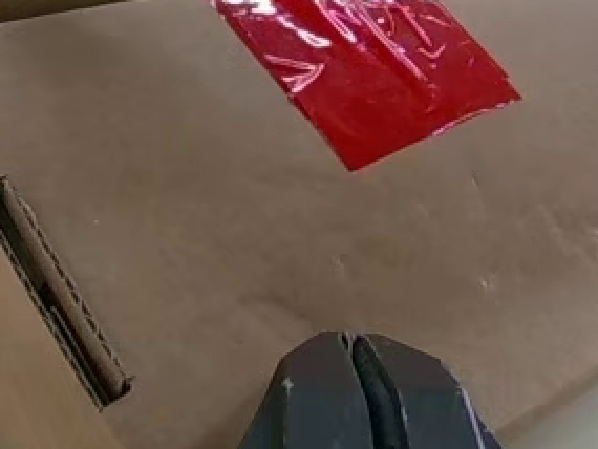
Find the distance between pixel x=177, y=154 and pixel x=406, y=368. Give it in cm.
approx. 4.8 cm
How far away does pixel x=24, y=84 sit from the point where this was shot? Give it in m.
approx. 0.117 m
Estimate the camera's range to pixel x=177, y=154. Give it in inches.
approx. 4.6 in
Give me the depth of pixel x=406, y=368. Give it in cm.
approx. 8.8 cm
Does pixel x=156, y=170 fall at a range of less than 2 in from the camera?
no
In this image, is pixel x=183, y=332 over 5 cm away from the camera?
yes
